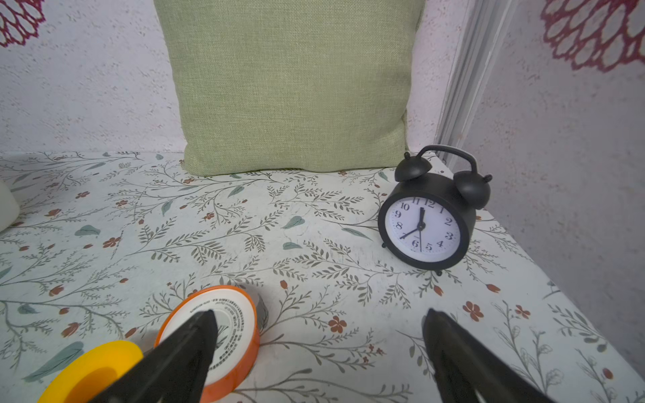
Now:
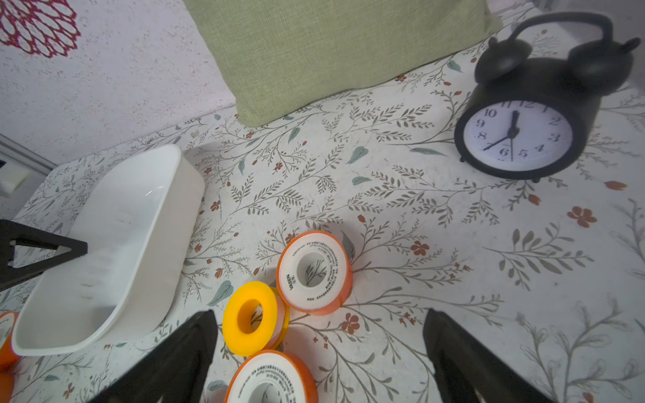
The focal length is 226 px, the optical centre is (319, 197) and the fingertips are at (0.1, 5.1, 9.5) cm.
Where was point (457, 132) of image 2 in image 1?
[380, 218]
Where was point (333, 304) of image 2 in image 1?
[223, 383]
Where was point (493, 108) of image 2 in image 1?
[407, 203]
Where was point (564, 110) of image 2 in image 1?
[454, 214]
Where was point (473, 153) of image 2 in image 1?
[392, 240]
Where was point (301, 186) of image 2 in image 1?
[228, 240]
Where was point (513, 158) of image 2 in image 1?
[422, 250]
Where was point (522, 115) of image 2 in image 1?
[427, 212]
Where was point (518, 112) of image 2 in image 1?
[424, 209]
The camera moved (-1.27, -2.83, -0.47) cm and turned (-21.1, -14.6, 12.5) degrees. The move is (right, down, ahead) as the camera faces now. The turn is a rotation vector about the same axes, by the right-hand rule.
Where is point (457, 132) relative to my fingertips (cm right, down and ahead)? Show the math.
Match in image 1: (380, 218)
Lens distortion: small, but non-square pixels can throw off triangulation
Depth by eye ≈ 21.4 cm
Right of the camera ≈ 13.1 cm
Down from the camera ≈ -5.8 cm
Offset = (right, down, depth) - fingertips = (13.1, -5.8, 21.4) - (0.1, 5.1, 9.5) = (13.0, -10.9, 11.9) cm
Between the fingers? no
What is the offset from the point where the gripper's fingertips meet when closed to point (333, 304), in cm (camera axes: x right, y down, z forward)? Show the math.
Match in image 1: (223, 383)
Lens distortion: small
With the camera's turn undone = (223, 383) rotated by (21.1, 14.6, -12.5) degrees = (321, 274)
Parallax in y = 274 - 304 = -30 px
Pixels from centre = 274 - 197 = 77 px
Depth = (focal length · move down - pixels from centre · move ahead) / parallax = (226 · (-2.83) - 77 · (-0.47)) / (-30) = (-639.58 - (-36.19)) / (-30) = -603.39 / (-30) = 20.1 cm
Right of the camera ≈ 1.3 cm
Down from the camera ≈ 8.9 cm
Offset = (right, down, depth) - fingertips = (1.3, 8.9, 20.1) - (0.1, 5.1, 9.5) = (1.2, 3.8, 10.6) cm
Between the fingers? no
